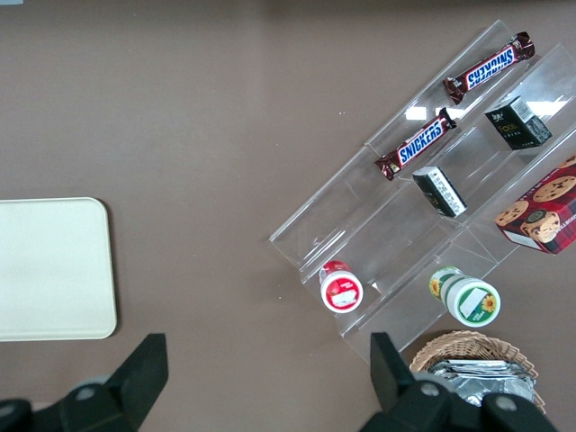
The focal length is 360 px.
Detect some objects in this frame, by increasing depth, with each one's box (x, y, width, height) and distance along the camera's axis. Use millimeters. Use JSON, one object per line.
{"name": "white green cylindrical container", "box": [429, 267, 72, 61], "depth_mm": 379}
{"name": "small black box", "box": [413, 166, 54, 52], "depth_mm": 449}
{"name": "brown candy bar", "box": [375, 108, 81, 72], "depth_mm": 530}
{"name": "clear acrylic display rack", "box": [270, 21, 306, 340], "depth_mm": 615}
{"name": "round wicker basket", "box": [410, 331, 135, 82], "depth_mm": 626}

